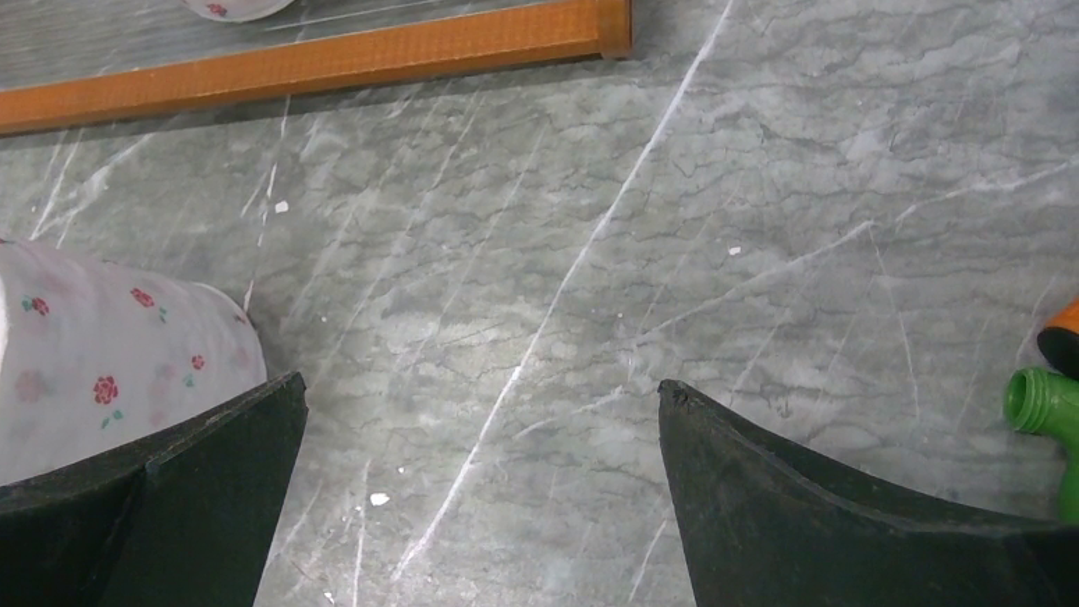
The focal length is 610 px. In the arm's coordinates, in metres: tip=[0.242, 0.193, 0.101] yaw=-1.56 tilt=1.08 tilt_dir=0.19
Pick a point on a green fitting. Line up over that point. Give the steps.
Green fitting: at (1040, 393)
Spot straight below the gripper: (560, 402)
Offset right in the picture ≈ 0.148 m
Offset up in the picture ≈ 0.000 m
Picture right, in the arm's axes = (cos(yaw), sin(yaw)) = (cos(-1.56), sin(-1.56)) = (0.011, -1.000)
Picture up, in the arm's axes = (-sin(yaw), cos(yaw)) = (1.000, 0.011)
Move = offset right * picture right + offset up * picture up = 0.148 * (0.011, -1.000) + 0.000 * (1.000, 0.011) = (0.002, -0.148) m
Goal = tip + move = (0.242, 0.193) + (0.002, -0.148) = (0.244, 0.045) m
Length of the move = sqrt(0.002^2 + (-0.148)^2) = 0.148 m
Lined up to begin with (within 0.02 m)? 0.148 >= 0.02, so no
